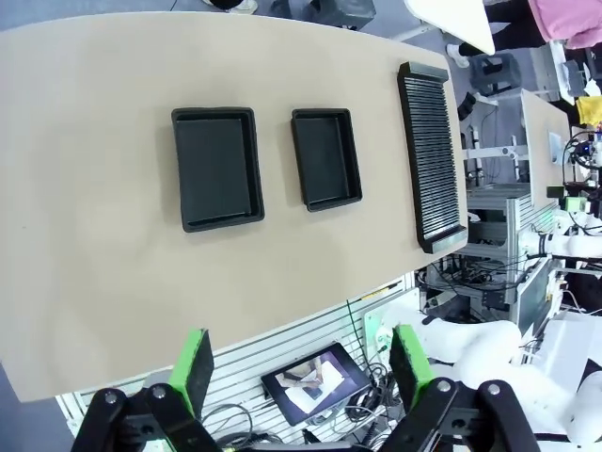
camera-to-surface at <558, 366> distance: 143.2 cm
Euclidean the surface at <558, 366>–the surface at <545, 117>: 142.7 cm
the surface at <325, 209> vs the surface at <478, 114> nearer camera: the surface at <325, 209>
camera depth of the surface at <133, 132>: 46.0 cm
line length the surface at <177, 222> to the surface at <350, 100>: 43.8 cm
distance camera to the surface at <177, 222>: 51.2 cm
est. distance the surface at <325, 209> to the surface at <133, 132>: 36.5 cm
